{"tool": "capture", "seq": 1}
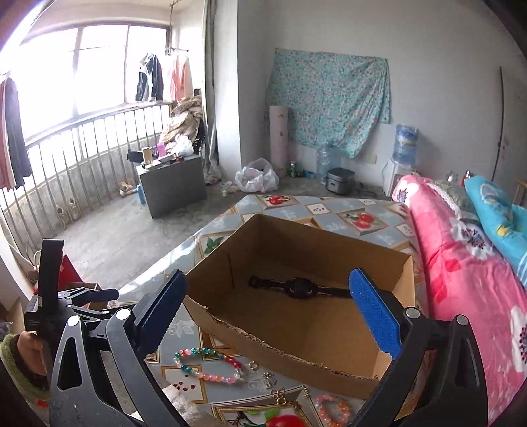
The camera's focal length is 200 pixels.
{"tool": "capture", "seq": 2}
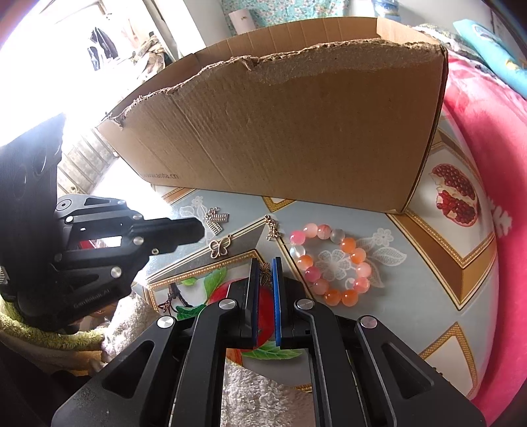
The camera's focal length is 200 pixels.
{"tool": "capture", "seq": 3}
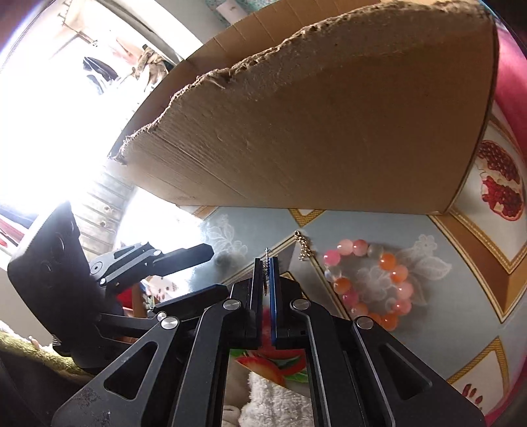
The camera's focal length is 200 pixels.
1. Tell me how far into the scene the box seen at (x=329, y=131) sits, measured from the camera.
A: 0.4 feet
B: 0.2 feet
B
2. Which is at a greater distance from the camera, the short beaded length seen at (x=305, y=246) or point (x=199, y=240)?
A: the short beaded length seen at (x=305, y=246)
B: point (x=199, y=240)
B
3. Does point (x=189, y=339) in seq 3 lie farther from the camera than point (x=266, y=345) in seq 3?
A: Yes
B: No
B
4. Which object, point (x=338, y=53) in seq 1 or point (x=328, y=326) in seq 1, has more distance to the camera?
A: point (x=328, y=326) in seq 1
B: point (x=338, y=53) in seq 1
B
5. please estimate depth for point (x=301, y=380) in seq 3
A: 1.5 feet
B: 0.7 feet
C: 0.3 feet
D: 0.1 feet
C
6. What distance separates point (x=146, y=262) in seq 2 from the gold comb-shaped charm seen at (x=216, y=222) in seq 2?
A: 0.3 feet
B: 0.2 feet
A
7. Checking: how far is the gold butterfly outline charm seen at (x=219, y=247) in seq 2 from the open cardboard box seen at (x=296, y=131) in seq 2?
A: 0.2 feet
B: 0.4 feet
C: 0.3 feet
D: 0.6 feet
B
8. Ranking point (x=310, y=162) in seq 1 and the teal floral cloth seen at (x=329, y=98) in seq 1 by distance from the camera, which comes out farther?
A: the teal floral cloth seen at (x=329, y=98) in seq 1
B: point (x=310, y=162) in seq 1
B
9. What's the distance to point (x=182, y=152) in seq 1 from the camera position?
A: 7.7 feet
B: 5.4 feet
B
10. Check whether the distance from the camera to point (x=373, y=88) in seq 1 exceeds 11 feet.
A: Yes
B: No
B
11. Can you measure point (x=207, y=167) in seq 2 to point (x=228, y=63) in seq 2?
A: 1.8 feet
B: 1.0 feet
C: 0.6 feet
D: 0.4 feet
D
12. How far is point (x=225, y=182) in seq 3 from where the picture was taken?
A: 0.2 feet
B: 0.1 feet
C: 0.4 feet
C
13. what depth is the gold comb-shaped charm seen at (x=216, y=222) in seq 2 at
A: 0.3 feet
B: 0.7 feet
B
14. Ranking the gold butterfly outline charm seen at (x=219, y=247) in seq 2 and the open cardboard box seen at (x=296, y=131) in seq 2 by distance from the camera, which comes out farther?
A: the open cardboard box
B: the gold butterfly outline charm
B
